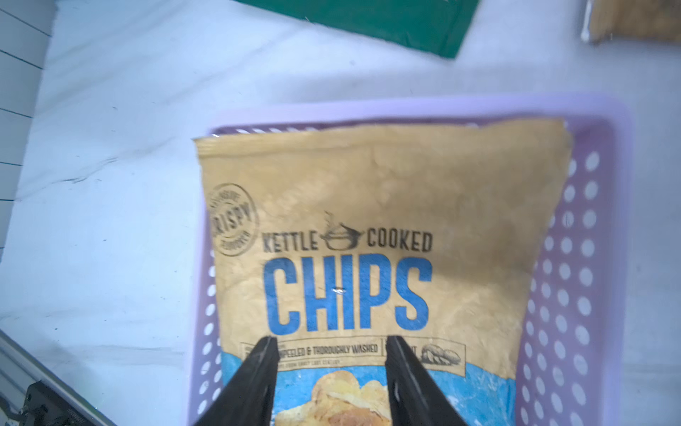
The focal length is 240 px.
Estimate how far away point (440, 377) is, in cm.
15.6
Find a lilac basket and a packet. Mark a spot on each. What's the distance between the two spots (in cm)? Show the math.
Lilac basket: pixel (568, 376), depth ≈ 13.4 cm
Packet: pixel (379, 229), depth ≈ 14.6 cm
Offset across the image ≈ 12.9 cm
Depth offset = 14.6 - 13.4 = 1.2 cm
Total distance = sqrt(offset across the image^2 + depth offset^2) = sqrt(12.9^2 + 1.2^2) = 13.0 cm
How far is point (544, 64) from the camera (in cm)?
19.1
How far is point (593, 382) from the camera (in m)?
0.120
